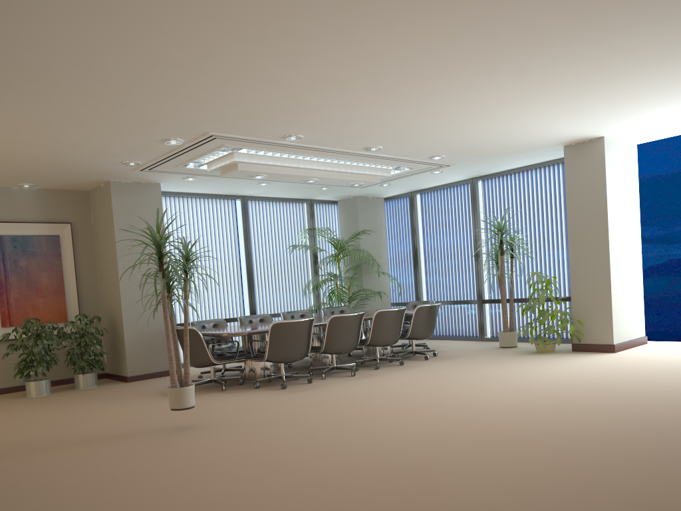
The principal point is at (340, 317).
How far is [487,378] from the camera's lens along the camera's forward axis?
6.98 m

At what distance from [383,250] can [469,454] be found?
8762 mm

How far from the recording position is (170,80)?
4.91 meters

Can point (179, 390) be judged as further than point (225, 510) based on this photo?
Yes

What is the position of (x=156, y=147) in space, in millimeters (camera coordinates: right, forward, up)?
(-2206, 7036, 2045)

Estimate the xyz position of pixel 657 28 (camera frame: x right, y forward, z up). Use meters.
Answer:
(2.46, 4.56, 2.25)

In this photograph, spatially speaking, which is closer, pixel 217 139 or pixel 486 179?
pixel 217 139

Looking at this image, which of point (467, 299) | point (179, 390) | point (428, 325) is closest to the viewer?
point (179, 390)

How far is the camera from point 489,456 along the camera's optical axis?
4.00 metres

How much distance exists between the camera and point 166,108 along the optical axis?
563 cm

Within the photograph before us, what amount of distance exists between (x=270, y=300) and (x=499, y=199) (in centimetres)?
471

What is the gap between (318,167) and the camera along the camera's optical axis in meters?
8.52

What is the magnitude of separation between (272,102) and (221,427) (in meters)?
3.14

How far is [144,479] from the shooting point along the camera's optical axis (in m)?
4.04

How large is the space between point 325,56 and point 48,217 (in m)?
6.23

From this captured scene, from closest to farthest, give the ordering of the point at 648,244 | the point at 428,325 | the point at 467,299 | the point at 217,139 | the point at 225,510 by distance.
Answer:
1. the point at 225,510
2. the point at 217,139
3. the point at 428,325
4. the point at 467,299
5. the point at 648,244

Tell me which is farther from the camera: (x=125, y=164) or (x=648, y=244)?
(x=648, y=244)

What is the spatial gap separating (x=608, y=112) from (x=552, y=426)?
429cm

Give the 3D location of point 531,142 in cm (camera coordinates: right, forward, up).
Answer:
(268, 821, 246)

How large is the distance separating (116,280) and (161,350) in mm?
1280

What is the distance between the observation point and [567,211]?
28.4 feet

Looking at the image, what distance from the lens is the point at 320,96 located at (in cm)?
558

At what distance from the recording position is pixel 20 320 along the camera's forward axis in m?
8.73
